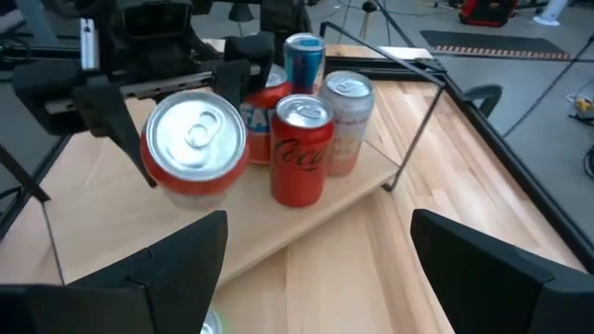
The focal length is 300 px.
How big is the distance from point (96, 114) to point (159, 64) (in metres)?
0.06

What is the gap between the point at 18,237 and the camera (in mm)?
356

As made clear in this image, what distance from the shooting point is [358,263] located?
0.37 metres

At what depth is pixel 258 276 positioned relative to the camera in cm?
34.6

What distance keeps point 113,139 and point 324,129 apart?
0.584ft

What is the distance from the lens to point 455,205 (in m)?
0.45

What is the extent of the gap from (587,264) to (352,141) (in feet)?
1.15

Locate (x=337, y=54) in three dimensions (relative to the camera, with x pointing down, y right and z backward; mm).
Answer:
(-292, 108, -760)

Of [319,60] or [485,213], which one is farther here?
[485,213]

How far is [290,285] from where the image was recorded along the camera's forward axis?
1.120 feet

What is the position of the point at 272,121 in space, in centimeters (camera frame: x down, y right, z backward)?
(-4.8, -2.2, -29.7)

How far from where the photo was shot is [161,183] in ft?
0.56

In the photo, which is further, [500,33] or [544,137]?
[500,33]

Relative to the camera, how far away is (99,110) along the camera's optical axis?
0.21 meters

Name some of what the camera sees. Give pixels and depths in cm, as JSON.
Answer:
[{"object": "shelf", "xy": [278, 237], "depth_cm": 33.7}]

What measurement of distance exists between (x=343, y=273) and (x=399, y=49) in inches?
26.49

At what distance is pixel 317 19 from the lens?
10.412 ft

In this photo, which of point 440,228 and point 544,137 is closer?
point 440,228
